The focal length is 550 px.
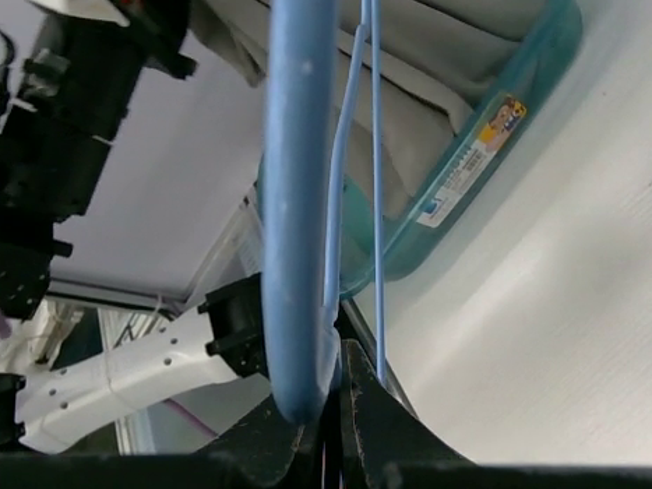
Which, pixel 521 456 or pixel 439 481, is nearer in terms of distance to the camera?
pixel 439 481

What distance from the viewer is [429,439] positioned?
0.080 meters

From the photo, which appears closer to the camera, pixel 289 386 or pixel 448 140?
pixel 289 386

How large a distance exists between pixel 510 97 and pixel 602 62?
0.085 meters

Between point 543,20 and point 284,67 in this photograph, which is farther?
point 543,20

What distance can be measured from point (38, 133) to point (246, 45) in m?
0.141

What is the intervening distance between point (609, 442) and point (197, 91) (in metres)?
0.567

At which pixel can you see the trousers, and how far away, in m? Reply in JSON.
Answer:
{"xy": [420, 23], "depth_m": 0.431}

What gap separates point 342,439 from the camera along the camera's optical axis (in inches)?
3.26

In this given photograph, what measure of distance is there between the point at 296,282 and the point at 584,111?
1.406 feet

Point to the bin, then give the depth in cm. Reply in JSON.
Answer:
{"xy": [515, 76], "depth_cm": 39.9}

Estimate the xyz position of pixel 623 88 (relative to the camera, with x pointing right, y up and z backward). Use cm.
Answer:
(22.5, 11.8, -40.9)

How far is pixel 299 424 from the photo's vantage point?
0.277 feet

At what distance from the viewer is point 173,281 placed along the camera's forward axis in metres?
0.865

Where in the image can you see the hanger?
[299,146]

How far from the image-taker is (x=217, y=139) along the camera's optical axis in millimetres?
724

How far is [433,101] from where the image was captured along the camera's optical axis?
44.3cm

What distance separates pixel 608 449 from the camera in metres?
0.356

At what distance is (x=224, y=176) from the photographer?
2.516 feet

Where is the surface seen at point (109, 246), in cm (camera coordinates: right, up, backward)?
(-30.2, -0.4, -77.6)
